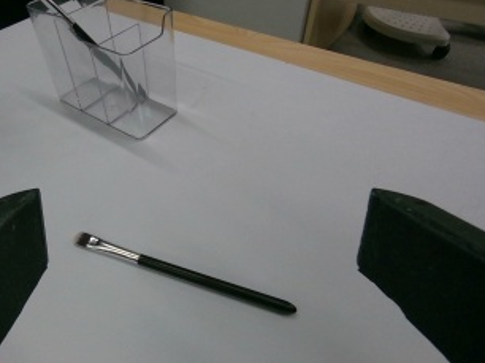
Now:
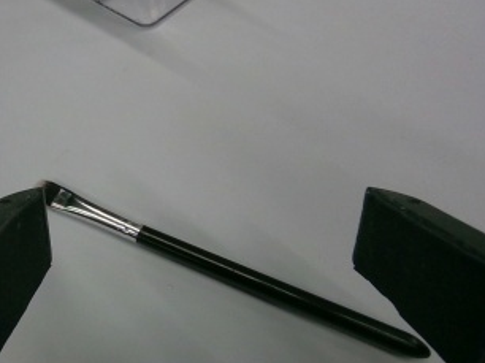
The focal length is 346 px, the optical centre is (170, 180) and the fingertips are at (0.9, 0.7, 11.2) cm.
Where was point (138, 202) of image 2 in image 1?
[149, 244]
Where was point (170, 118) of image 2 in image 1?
[156, 193]
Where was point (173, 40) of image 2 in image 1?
[156, 147]
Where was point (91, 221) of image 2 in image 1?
[109, 253]
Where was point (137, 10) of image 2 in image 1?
[133, 129]
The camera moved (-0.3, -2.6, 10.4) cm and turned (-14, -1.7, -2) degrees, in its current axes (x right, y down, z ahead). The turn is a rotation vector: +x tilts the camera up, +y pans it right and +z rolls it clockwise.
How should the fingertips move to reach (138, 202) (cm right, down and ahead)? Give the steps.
Same point in image 1: (149, 244)
Lens distortion: small
Without the rotation = (149, 244) rotated by (14, 1.7, 2) degrees = (159, 158)
Parallax in y = 158 - 202 = -44 px
Pixels from centre = 158 - 180 = -22 px
Depth = (focal length * move down - pixels from centre * move ahead) / parallax = (346 * (-2.6) - (-22) * 10.4) / (-44) = (-899.6 - (-228.8)) / (-44) = -670.8 / (-44) = 15.2 cm
Right of the camera = (x - centre x) * depth / focal length = (138 - 170) * 15.2 / 346 = -1.4 cm
Down from the camera = (y - centre y) * depth / focal length = (202 - 180) * 15.2 / 346 = 1.0 cm
Offset = (right, down, depth) - fingertips = (-1.4, 1.0, 15.2) - (0.9, 0.7, 11.2) = (-2.3, 0.3, 4.0) cm
Between the fingers? no
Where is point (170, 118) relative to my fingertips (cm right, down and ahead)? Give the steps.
Same point in image 1: (156, 193)
Lens distortion: small, but the shift is too small to rely on once the turn is undone
Estimated depth ~ 16.6 cm
Right of the camera = (x - centre x) * depth / focal length = (170 - 170) * 16.6 / 346 = 0.0 cm
Down from the camera = (y - centre y) * depth / focal length = (118 - 180) * 16.6 / 346 = -3.0 cm
Offset = (right, down, depth) - fingertips = (0.0, -3.0, 16.6) - (0.9, 0.7, 11.2) = (-0.9, -3.7, 5.4) cm
Between the fingers? no
